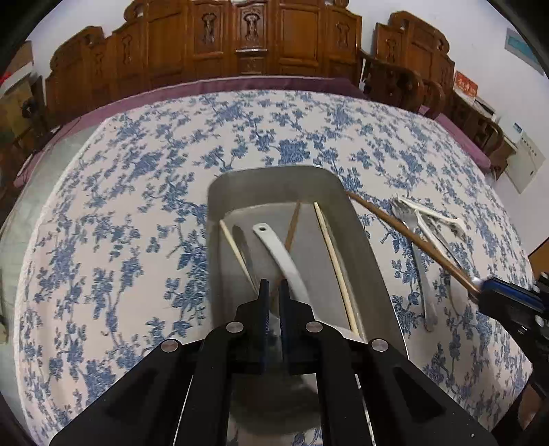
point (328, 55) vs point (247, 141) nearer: Point (247, 141).
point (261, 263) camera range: 195 millimeters.
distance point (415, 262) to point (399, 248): 27 millimeters.
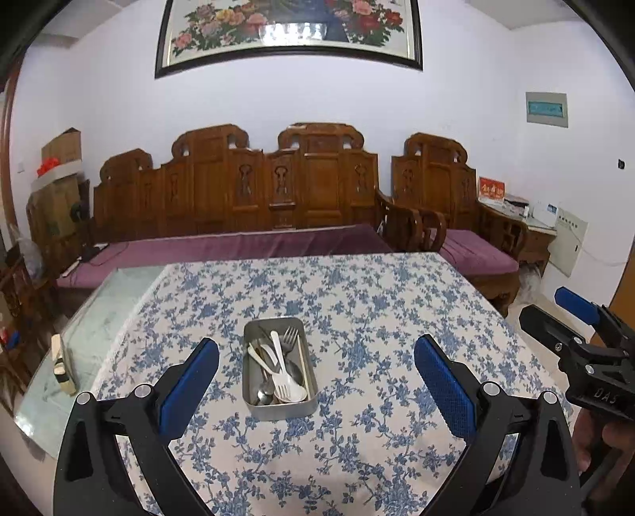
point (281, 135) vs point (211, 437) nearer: Point (211, 437).
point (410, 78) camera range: 1175 millimeters.
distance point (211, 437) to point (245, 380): 124 millimeters.
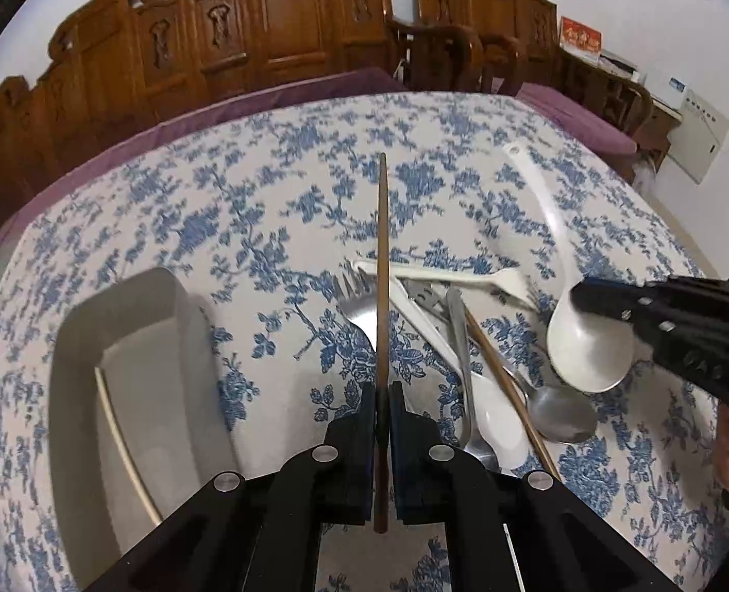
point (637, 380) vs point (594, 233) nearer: Point (637, 380).
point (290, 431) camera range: 170 millimeters.
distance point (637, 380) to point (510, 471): 139 millimeters.
